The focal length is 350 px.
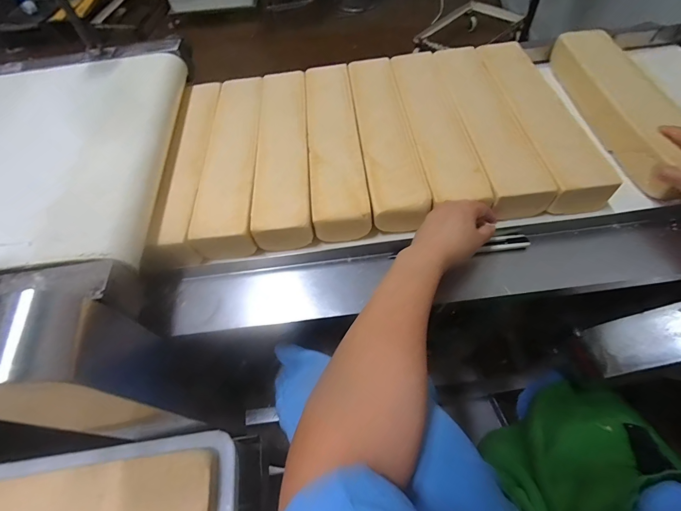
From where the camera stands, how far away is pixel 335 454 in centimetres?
23.5

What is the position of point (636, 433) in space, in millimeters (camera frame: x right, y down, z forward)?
(441, 265, 516)

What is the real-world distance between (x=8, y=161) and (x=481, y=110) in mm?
713

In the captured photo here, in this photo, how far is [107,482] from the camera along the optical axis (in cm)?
41.9

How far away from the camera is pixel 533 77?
1.778 ft

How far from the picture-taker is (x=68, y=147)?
52.3cm

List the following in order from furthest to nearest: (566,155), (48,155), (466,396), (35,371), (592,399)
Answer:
(466,396)
(592,399)
(48,155)
(566,155)
(35,371)

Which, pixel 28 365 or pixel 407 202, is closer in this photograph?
pixel 28 365

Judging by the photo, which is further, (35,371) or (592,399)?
(592,399)

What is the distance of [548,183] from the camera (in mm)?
430

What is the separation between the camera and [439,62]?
0.60 metres

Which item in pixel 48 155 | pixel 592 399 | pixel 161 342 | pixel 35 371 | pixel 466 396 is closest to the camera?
pixel 35 371

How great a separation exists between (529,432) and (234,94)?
743 millimetres

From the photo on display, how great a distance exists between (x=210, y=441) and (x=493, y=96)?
0.64 meters

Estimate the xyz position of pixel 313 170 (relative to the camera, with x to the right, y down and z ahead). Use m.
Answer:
(-0.038, -0.118, 0.482)

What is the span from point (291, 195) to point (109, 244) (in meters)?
0.22

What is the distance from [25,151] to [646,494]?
814mm

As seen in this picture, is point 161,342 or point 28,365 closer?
point 28,365

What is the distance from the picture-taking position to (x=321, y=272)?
45.6 cm

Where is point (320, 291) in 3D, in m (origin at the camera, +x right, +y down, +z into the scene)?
(-0.026, 0.047, 0.456)

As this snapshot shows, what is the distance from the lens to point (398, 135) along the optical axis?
0.51 metres

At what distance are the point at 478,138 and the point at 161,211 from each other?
443 mm

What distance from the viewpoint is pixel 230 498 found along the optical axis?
420 millimetres
